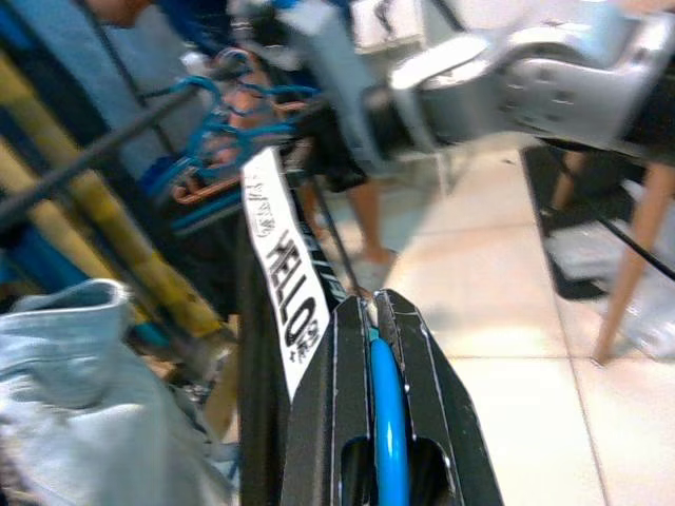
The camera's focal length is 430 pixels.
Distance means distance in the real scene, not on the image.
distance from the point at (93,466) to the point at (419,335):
292mm
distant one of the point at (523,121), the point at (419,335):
The point at (523,121)
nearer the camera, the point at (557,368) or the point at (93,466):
The point at (93,466)
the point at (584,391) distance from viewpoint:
954mm
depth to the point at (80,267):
446mm
